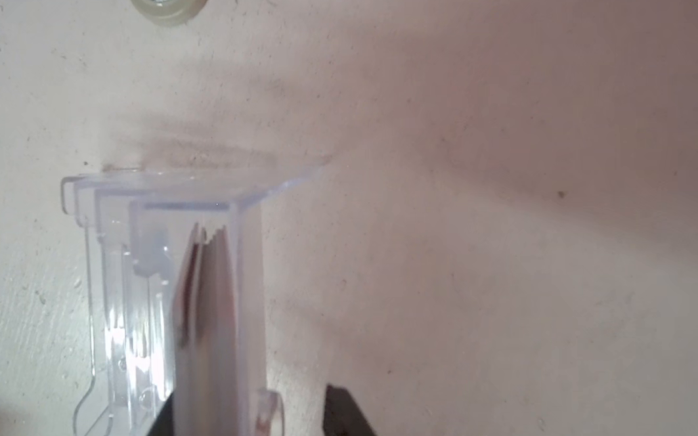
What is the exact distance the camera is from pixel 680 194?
0.523ft

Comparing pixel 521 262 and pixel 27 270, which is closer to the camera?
pixel 521 262

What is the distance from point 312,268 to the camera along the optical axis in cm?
17.5

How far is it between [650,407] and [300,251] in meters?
0.119

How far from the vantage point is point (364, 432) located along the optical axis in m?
0.085

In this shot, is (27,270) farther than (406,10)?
Yes

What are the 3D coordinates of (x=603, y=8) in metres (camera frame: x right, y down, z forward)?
(0.077, -0.062, 0.152)

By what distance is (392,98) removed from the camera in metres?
0.162

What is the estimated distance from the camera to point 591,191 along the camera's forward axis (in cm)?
16.2

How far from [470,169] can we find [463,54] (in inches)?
1.46

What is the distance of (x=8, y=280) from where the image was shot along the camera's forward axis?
192 millimetres

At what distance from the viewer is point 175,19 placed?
6.28 inches

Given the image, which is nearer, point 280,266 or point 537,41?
point 537,41

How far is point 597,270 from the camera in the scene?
16.5 cm

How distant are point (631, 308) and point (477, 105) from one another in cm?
7.6

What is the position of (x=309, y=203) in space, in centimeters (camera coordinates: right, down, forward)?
(-1.6, -0.5, 17.1)

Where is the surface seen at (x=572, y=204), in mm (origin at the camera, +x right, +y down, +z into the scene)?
(69, -5, 163)

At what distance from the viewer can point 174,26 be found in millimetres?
164

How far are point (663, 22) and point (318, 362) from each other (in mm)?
154

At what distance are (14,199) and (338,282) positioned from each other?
0.158 m

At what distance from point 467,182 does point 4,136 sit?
20.5 centimetres
